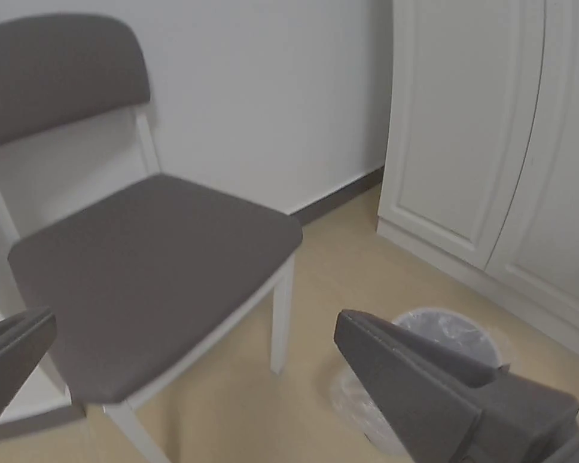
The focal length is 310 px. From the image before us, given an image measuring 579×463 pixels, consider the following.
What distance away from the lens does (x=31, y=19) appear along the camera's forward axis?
0.299 m

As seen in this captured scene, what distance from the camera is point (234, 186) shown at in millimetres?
902

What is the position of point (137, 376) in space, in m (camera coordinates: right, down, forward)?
(-0.141, 0.153, 0.279)

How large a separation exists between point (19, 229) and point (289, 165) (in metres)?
0.811

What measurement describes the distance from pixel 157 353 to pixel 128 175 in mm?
493

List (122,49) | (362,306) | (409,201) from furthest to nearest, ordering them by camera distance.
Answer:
(409,201) → (362,306) → (122,49)

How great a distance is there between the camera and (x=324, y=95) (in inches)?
38.75

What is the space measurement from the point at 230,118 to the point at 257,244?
46.8 cm

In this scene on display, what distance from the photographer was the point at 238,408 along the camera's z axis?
2.191 feet

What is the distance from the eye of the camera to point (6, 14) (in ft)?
1.003

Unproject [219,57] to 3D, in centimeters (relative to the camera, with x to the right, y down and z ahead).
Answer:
(-15.5, -42.4, 66.6)

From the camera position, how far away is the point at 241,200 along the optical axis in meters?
0.541

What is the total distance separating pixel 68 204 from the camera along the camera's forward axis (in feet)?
1.878

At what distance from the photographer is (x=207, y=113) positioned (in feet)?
2.371

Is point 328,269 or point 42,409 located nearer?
point 42,409

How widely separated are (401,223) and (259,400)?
70.6 centimetres

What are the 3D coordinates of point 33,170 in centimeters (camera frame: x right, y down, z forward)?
(-51.7, -10.6, 48.1)

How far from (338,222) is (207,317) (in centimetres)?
96.2

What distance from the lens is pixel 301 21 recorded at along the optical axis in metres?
0.783

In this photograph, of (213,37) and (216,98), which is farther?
(216,98)

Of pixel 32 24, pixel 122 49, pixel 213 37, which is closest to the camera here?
pixel 32 24

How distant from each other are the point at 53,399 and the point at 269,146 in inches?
33.91

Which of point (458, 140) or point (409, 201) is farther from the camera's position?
point (409, 201)
